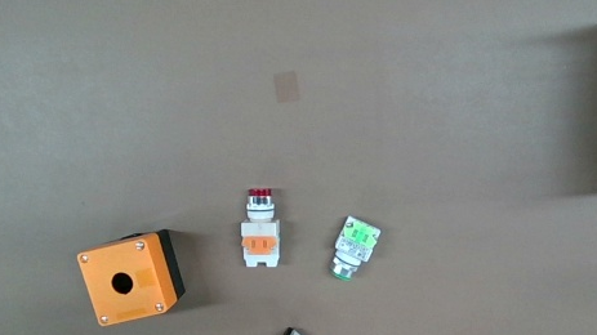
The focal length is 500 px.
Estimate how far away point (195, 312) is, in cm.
56.2
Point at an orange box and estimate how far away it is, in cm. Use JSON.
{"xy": [133, 278], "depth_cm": 49.0}
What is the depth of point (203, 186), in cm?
53.8
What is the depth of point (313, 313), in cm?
56.3
